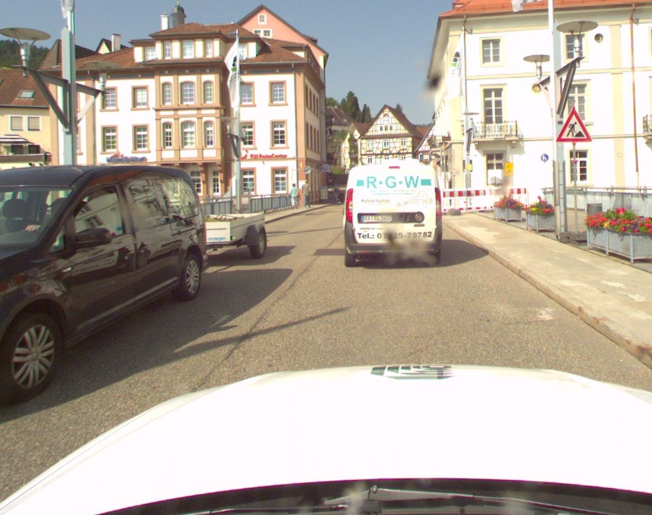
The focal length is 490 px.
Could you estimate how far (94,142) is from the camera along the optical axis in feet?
131

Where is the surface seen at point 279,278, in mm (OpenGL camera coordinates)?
(-674, -295, -8244)

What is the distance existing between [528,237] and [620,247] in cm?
367

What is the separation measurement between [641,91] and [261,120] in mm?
25792

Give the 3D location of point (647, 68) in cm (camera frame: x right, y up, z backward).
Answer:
(1697, 967, -2266)

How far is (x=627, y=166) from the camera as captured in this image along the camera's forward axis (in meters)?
23.8

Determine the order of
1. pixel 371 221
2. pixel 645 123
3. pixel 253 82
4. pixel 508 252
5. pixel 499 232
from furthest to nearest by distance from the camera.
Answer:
pixel 253 82
pixel 645 123
pixel 499 232
pixel 508 252
pixel 371 221

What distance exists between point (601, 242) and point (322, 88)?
39.8m

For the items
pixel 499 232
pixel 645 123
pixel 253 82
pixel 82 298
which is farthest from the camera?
pixel 253 82

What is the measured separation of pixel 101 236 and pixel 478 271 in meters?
5.50

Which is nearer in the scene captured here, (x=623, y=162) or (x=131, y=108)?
(x=623, y=162)

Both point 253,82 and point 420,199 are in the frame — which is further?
point 253,82

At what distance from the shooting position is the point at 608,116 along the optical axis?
77.3 ft

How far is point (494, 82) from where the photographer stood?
2518 cm

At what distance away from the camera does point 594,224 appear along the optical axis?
27.6 ft

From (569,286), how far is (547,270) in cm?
107

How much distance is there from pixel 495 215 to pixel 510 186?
32.5 ft

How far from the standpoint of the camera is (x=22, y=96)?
53178mm

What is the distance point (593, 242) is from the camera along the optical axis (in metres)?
8.80

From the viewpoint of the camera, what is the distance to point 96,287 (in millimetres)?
5021

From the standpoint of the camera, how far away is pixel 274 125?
37493mm

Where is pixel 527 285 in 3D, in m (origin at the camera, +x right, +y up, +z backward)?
(2.93, -0.41, -6.92)

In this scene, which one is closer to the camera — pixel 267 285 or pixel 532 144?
pixel 267 285
